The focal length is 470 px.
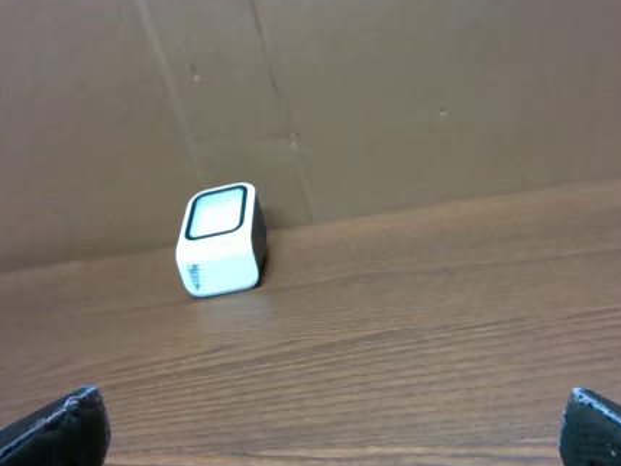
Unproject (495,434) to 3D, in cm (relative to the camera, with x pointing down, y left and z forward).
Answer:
(12.7, -11.7, 28.8)

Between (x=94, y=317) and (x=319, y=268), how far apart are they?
0.281 meters

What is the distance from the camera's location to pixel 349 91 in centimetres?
58.7

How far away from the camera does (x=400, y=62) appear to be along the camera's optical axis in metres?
0.560

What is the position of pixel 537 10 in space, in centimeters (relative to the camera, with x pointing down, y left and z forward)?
(-24.5, -25.0, 50.6)

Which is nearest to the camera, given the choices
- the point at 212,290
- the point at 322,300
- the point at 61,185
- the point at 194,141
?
the point at 322,300

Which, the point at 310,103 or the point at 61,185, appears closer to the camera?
the point at 310,103

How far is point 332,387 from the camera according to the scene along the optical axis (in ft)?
1.199

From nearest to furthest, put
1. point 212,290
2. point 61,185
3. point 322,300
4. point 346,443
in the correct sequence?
point 346,443
point 322,300
point 212,290
point 61,185

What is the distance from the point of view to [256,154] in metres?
0.648

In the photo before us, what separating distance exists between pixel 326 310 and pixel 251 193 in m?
0.194

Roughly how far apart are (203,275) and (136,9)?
0.343 m

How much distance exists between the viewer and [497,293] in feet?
1.373

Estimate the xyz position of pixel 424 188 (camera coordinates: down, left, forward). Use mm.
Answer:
(-59, -153, 620)

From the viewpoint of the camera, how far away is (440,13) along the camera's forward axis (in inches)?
20.77

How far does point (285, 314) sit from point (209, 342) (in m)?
0.080

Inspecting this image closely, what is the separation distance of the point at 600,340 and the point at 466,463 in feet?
0.480

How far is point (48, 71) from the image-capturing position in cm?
65.4

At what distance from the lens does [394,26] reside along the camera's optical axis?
544 millimetres

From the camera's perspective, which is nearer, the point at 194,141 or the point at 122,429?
the point at 122,429

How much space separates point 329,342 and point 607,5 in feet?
1.520

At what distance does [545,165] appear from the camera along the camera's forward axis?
0.575m

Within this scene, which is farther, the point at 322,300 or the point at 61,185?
the point at 61,185
